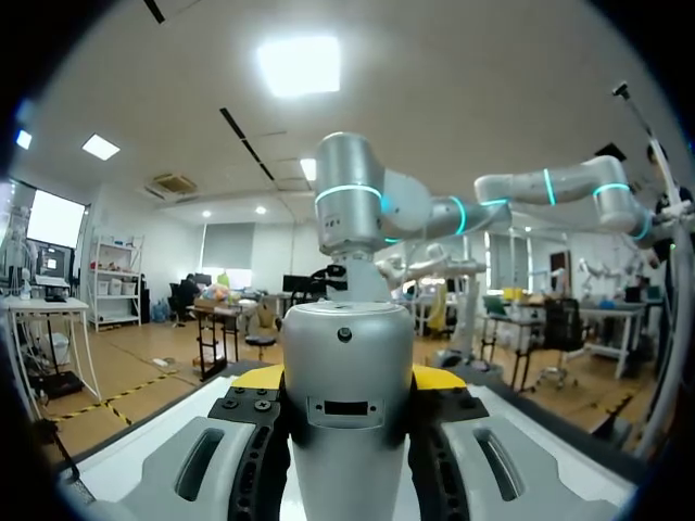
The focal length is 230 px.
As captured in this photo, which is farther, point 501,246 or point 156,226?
point 501,246

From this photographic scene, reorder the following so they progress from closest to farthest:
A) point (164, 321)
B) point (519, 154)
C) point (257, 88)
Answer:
1. point (257, 88)
2. point (519, 154)
3. point (164, 321)

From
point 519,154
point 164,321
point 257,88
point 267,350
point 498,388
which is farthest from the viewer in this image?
point 164,321

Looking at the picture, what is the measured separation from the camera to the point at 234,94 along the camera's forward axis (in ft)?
4.72

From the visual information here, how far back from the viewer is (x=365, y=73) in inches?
53.60

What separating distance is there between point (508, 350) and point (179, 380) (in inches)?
169.39

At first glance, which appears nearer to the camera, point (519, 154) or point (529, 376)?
point (529, 376)

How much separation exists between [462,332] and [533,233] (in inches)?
158.63

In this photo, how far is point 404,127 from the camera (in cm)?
207.5

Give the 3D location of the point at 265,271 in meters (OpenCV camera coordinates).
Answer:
(-1.991, 0.075, 5.002)

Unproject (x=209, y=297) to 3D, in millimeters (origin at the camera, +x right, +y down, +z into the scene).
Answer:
(-1307, 267, 1793)

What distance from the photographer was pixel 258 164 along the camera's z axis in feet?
9.21

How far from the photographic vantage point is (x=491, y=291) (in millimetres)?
4935

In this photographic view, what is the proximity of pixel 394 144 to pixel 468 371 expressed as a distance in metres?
2.59

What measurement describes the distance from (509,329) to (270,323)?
390.1 centimetres

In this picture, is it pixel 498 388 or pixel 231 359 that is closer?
pixel 498 388

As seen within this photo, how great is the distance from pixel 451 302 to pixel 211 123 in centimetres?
489.1

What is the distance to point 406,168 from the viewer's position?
2.97 meters

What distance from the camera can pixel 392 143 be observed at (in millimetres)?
2414

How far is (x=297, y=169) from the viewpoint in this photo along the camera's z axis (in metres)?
3.06

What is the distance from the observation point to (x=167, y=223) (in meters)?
3.98

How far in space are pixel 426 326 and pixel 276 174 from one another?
4.06 metres

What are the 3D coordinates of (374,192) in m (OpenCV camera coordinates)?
(0.030, -0.107, 0.311)
